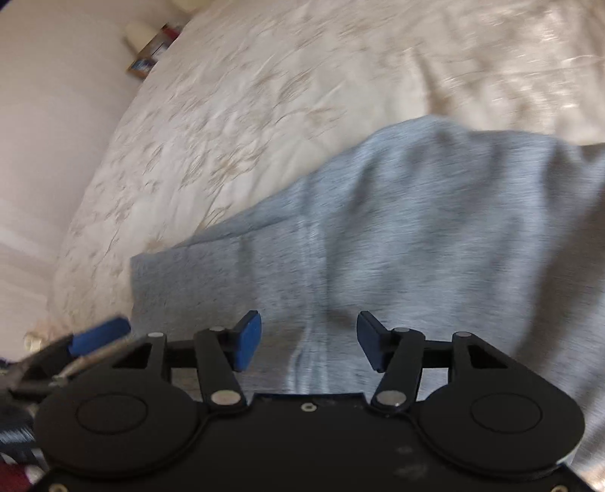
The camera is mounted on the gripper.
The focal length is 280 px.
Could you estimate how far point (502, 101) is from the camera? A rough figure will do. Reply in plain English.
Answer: Approximately 0.18 m.
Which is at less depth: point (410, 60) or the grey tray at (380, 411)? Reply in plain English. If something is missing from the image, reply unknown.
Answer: unknown
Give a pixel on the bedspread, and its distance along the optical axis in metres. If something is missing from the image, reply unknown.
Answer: (264, 94), 0.37 m
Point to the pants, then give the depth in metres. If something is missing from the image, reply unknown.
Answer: (416, 235), 0.19 m
